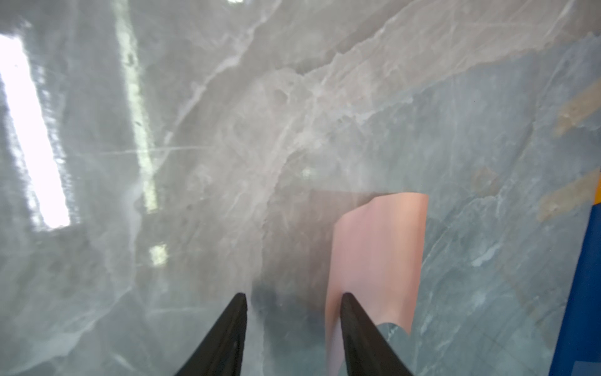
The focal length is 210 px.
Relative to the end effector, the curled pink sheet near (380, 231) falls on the right.
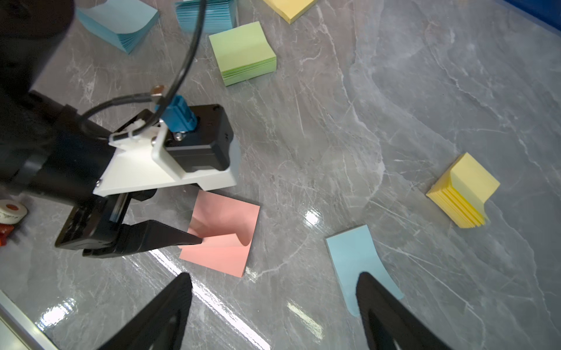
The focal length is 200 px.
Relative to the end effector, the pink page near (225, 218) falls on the left.
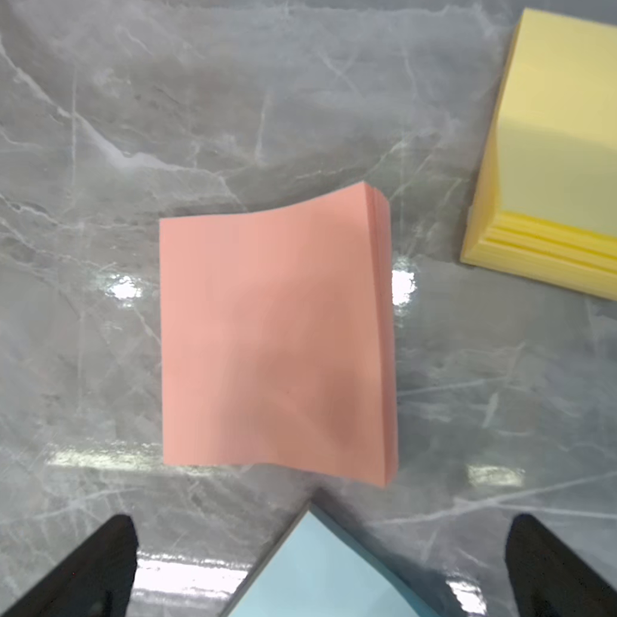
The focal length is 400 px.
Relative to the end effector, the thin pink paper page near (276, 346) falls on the left.
